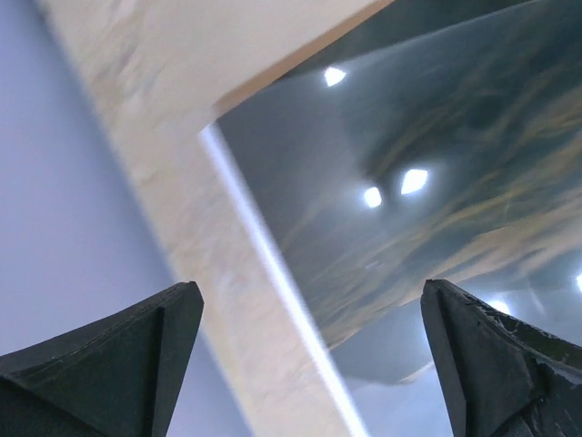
> How far is the surface at (568,379) from where the picture was taken?
5.8 cm
> Q: distance between the surface at (382,53) and the surface at (260,244)?
16.7 cm
> Is it the case that the surface at (539,301) is closer to the camera than the surface at (459,404)? Reply YES or NO.
NO
